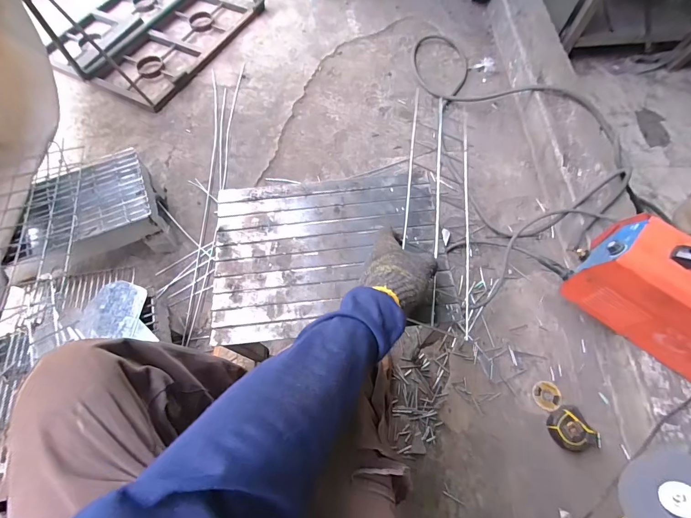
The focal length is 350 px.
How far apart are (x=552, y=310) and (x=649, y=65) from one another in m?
1.549

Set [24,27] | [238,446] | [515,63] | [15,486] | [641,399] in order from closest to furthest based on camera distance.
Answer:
1. [238,446]
2. [15,486]
3. [641,399]
4. [24,27]
5. [515,63]

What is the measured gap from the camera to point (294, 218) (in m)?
0.554

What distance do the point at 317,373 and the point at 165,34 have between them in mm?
1632

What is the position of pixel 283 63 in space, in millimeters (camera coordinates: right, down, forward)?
(-230, -730, 1301)

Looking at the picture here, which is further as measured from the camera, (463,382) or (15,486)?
(463,382)

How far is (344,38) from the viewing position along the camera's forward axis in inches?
53.45

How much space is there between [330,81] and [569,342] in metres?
1.111

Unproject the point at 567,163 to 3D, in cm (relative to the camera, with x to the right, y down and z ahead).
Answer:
(61.3, -26.4, 96.3)

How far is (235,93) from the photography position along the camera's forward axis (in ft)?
4.066

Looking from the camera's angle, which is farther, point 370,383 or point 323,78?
point 323,78

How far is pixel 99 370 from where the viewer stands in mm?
384

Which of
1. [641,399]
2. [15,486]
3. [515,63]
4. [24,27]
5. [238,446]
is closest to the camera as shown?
[238,446]

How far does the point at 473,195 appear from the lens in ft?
3.384

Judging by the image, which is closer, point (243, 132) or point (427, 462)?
point (427, 462)

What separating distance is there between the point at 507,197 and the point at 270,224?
77.4 cm

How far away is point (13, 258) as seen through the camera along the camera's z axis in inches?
29.98

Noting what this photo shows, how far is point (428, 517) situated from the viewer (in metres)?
0.709

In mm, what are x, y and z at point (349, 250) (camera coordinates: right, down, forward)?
(6, -13, 526)

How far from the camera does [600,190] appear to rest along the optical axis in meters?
0.912

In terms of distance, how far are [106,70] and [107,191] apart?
26.42 inches

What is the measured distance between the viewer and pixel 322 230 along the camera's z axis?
0.541 metres

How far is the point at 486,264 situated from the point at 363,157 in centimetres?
49.3
